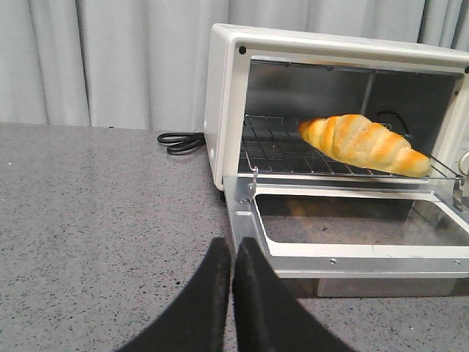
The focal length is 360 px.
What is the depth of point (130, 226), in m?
0.395
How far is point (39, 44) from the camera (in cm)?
60.8
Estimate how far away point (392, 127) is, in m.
0.566
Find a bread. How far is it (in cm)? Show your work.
Location: (359, 142)
Edges: (299, 124), (429, 159)
Apparent span = √((429 − 299)² + (159 − 124)²) = 135 px
True span ≈ 15.2 cm
Depth = focal length × true span / apparent span = 360 × 15.2 / 135 = 40.5 cm
